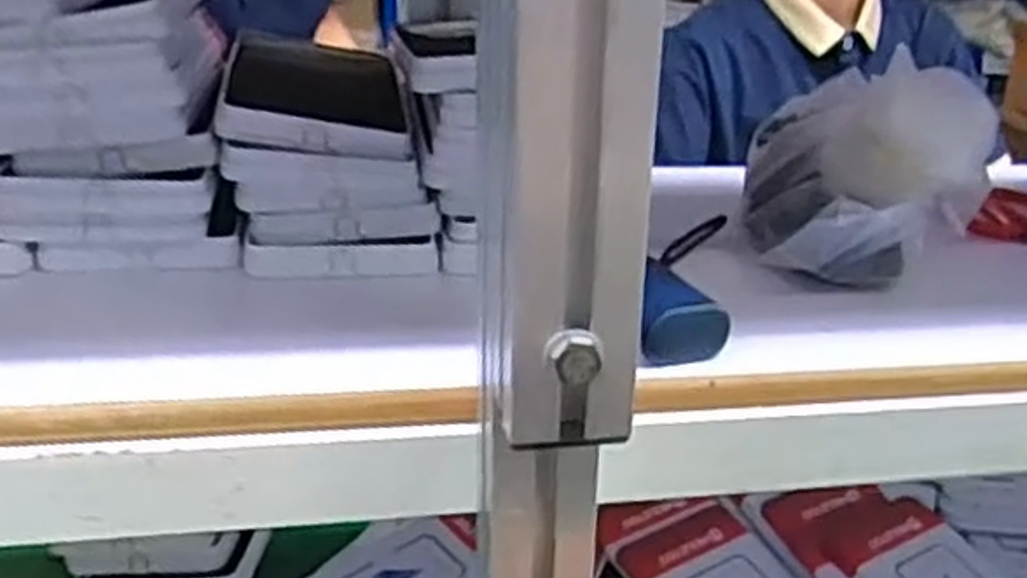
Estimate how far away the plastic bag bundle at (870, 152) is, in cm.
56.4
